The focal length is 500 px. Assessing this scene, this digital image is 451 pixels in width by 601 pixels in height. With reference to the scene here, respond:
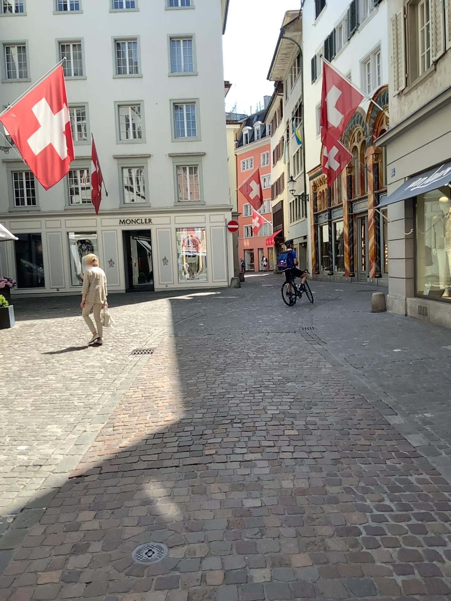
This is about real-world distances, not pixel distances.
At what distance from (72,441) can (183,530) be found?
1742mm

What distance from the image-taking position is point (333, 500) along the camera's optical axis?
2.98m

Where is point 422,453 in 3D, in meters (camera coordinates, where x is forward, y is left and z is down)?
(3.66, -1.44, 1.13)

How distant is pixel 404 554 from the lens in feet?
8.05

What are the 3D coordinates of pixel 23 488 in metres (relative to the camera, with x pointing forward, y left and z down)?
(3.32, 1.35, 1.26)

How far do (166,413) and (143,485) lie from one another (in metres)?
1.44

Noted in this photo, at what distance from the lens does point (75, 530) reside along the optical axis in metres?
2.79

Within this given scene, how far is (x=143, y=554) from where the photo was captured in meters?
2.52

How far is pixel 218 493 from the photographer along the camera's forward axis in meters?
3.10

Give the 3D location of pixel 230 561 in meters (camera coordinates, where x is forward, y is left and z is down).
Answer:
(2.42, -0.02, 1.27)

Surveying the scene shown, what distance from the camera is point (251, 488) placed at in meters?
3.15

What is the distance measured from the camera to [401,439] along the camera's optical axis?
394 cm

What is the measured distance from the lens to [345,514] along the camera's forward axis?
282 centimetres

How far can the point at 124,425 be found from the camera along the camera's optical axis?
4.45m
